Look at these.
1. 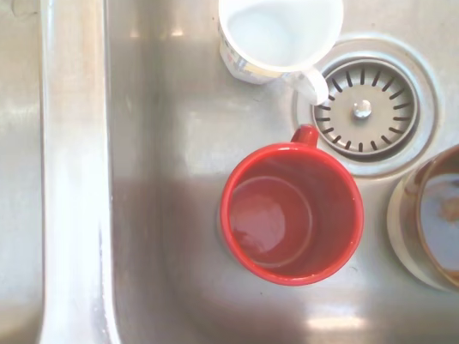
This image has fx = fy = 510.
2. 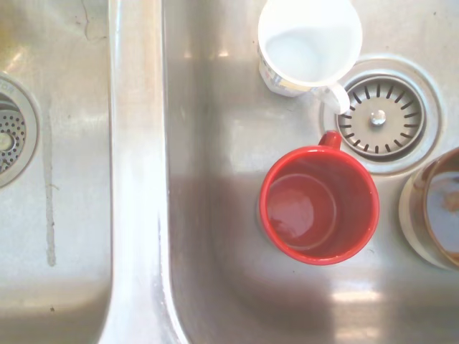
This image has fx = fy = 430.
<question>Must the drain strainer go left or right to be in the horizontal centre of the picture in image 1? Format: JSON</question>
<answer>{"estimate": "left"}</answer>
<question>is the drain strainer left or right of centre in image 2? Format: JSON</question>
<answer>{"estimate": "right"}</answer>
